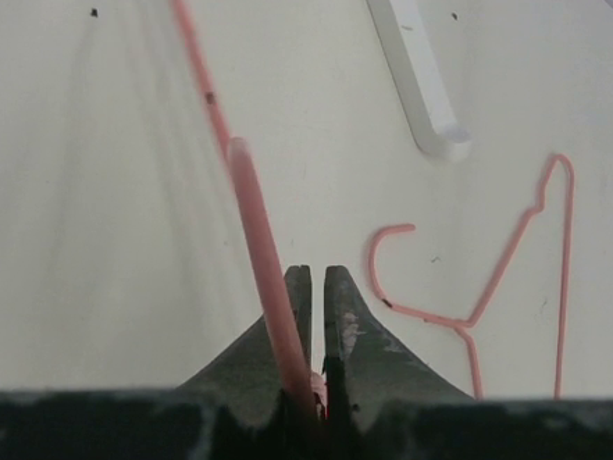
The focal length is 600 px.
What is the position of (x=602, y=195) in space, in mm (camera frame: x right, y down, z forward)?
(299, -35, 592)

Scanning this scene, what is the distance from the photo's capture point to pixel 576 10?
0.628 metres

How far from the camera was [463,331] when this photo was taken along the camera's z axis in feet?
1.387

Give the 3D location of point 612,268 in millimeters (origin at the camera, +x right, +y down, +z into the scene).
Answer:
(300, 38, 578)

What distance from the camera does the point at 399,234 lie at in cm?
40.1

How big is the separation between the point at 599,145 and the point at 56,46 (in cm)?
53.1

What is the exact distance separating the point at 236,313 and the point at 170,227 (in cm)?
5.7

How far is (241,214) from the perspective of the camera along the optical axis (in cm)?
32.5

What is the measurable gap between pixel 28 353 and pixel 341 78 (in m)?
0.246

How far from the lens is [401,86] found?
1.380 ft

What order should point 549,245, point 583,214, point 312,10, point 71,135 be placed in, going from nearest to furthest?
point 71,135, point 312,10, point 549,245, point 583,214

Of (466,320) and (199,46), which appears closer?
(199,46)

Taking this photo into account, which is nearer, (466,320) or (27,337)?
(27,337)

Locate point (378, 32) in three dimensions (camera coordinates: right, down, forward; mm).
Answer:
(52, -141, 420)

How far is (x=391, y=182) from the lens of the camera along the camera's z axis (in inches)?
15.91

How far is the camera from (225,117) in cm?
33.1

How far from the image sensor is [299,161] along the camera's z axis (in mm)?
358

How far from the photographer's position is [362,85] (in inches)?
15.86

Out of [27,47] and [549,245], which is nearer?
[27,47]

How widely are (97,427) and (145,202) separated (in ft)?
0.888

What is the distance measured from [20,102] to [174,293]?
112mm

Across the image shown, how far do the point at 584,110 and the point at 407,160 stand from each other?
0.288m

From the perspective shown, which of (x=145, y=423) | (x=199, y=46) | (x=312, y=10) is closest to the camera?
(x=145, y=423)
